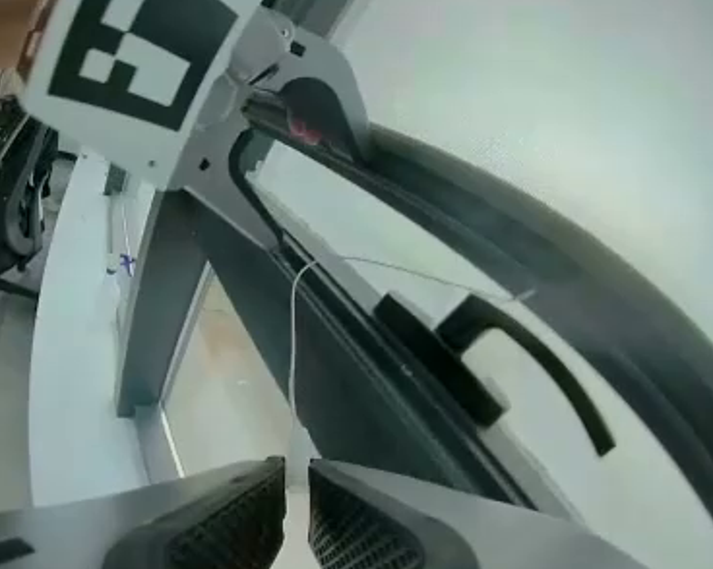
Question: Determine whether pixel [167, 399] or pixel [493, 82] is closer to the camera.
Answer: Pixel [493, 82]

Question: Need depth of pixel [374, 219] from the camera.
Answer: 28.9 cm

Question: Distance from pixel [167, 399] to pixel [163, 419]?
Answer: 5.5 cm

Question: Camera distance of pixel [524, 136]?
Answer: 21.3 cm

